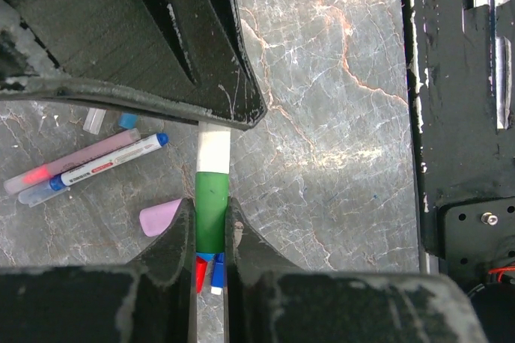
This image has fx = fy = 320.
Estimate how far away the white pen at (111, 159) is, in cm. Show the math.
Physical size ≈ 13.6 cm
Edges: (20, 202), (166, 134)
Apparent size = √((166 − 20)² + (202 − 134)²) = 161 px
Depth = focal length × physical size ÷ apparent size = 320 × 13.6 ÷ 161 = 27.0 cm
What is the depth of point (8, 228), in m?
0.280
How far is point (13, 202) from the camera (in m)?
0.276
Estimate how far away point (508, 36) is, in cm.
24.8
